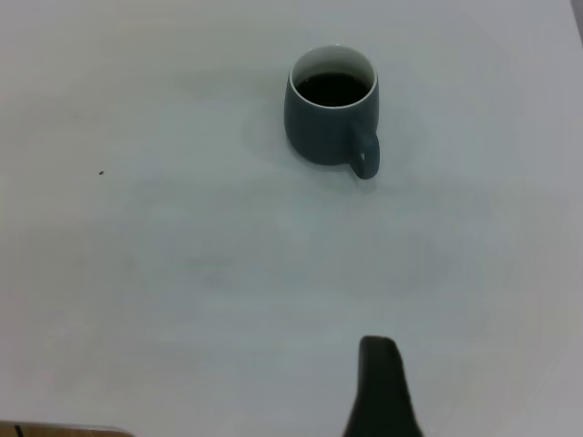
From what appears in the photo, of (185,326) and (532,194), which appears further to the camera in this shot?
(532,194)

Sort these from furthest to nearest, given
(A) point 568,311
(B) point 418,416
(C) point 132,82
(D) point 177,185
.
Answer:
(C) point 132,82 > (D) point 177,185 > (A) point 568,311 > (B) point 418,416

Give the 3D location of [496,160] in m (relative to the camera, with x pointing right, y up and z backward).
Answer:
(0.219, 0.065, -0.581)

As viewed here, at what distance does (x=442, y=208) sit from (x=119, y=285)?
1.039 ft

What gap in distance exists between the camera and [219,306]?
0.496 metres

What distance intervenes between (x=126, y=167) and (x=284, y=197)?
0.165 m

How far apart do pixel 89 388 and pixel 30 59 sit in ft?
1.283

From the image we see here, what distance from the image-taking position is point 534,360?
478mm

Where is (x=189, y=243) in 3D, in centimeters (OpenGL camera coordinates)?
(-9.3, -1.9, -52.6)

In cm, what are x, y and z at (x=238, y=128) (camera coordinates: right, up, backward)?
(-5.2, 10.2, -59.5)

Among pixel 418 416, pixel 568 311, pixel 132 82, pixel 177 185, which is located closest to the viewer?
pixel 418 416

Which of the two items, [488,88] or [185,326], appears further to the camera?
[488,88]

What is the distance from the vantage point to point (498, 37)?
671 mm

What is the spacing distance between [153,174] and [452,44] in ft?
1.259

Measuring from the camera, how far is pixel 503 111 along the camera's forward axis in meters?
0.615

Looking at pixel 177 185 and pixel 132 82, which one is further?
pixel 132 82

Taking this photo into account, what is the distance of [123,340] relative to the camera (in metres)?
0.479

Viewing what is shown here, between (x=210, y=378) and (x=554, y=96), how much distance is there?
18.91 inches

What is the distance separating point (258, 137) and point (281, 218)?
0.102 metres

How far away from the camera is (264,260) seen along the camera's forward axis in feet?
1.702

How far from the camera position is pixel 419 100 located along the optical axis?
0.620 meters

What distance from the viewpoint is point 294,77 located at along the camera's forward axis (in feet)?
1.710

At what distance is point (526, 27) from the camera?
0.681m
